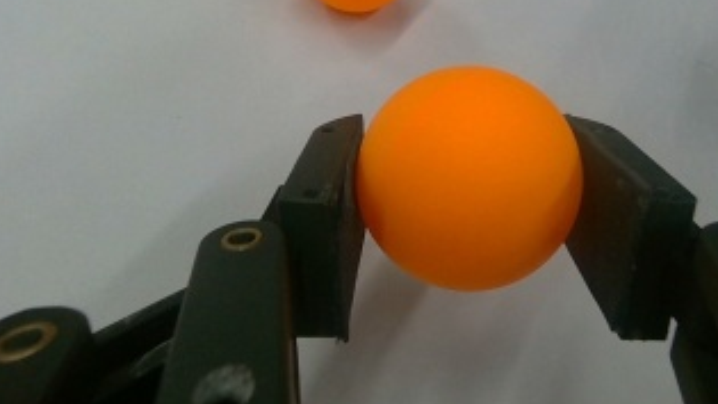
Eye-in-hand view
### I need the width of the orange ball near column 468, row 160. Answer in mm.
40

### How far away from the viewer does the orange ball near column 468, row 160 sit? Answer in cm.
8.1

